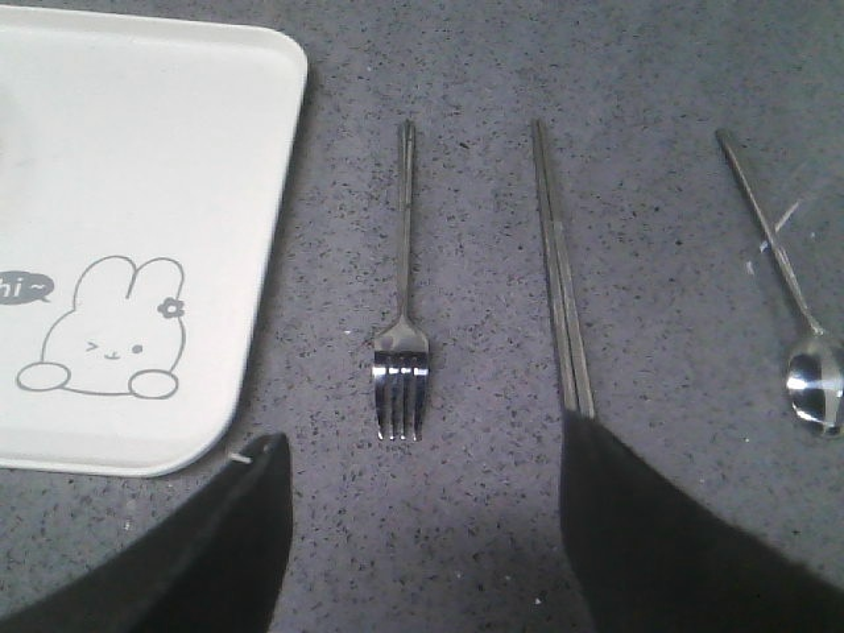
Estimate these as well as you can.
A gripper sweeps horizontally across the image from the left edge to the right edge. Which does it pass first, the spoon at 815,359 or the fork at 400,368?
the fork

If the robot pushed the fork at 400,368 sideways toward the spoon at 815,359, would it push to the right or left, as seen by the camera?
right

If this picture were rotated 90 degrees counterclockwise, which of the fork at 400,368 or the metal utensil handle at 725,137 would be further left?
the metal utensil handle

In a top-to-bottom list of what's in the photo, would the spoon at 815,359 be placed after the metal utensil handle at 725,137?
yes

